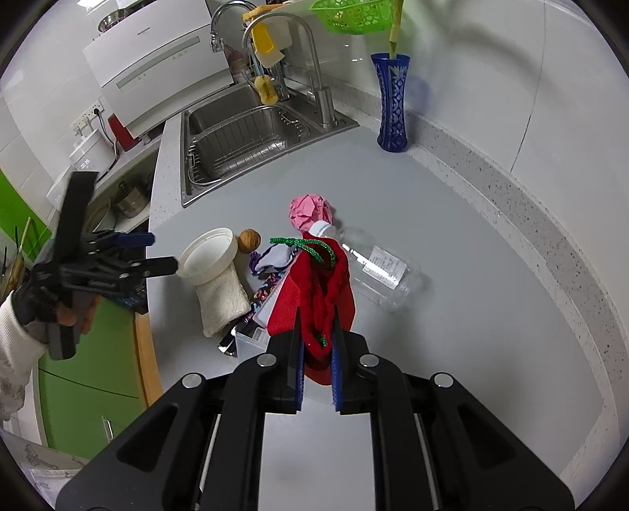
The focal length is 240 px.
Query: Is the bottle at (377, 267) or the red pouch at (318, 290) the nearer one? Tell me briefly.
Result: Closer: the red pouch
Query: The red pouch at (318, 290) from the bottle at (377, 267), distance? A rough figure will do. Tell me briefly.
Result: Estimated: 17cm.
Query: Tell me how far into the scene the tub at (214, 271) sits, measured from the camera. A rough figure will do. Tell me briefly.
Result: About 28cm.
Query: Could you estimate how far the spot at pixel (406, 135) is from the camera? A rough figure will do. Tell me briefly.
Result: Depth: 41cm.
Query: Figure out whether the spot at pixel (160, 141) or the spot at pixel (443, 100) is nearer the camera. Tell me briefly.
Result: It looks like the spot at pixel (443, 100) is nearer.
